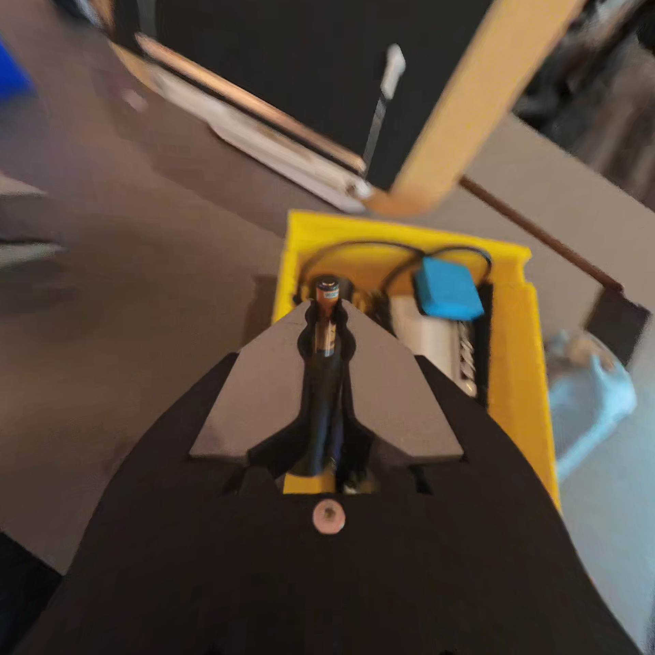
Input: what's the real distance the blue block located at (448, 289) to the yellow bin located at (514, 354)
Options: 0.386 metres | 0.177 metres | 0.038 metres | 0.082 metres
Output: 0.082 metres
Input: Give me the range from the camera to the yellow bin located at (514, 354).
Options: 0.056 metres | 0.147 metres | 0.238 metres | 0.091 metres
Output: 0.238 metres
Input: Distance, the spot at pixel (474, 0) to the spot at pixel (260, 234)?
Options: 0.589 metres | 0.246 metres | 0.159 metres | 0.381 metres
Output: 0.246 metres
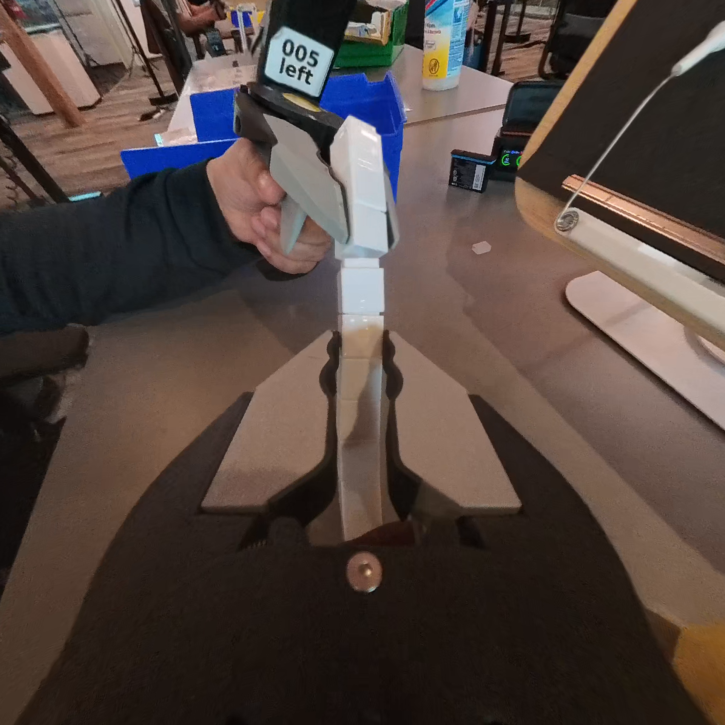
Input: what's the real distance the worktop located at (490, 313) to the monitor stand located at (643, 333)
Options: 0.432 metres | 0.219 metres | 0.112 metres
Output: 0.112 metres
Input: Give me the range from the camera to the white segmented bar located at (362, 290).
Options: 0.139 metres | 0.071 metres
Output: 0.139 metres
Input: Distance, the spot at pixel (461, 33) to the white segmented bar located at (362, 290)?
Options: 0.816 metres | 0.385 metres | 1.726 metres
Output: 0.816 metres
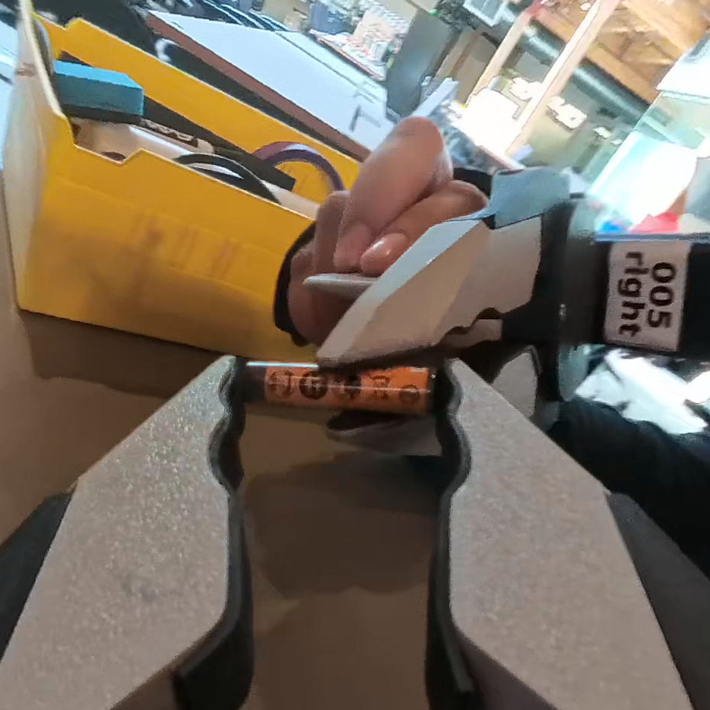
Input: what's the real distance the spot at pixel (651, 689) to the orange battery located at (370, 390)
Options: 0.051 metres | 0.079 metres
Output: 0.079 metres
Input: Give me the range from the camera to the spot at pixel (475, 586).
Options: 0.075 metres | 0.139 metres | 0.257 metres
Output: 0.075 metres
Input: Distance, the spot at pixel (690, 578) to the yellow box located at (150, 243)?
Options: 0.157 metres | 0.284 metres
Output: 0.284 metres
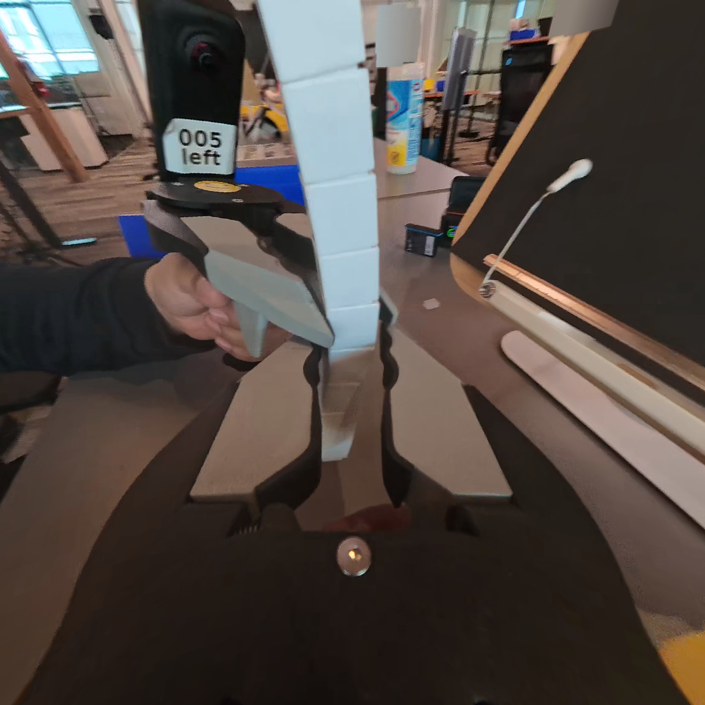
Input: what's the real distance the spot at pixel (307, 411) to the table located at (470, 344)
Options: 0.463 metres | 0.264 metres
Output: 0.264 metres
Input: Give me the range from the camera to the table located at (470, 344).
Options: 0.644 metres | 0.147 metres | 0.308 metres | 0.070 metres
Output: 0.308 metres
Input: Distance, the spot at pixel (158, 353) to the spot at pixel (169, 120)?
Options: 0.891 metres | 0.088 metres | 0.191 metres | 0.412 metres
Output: 0.191 metres
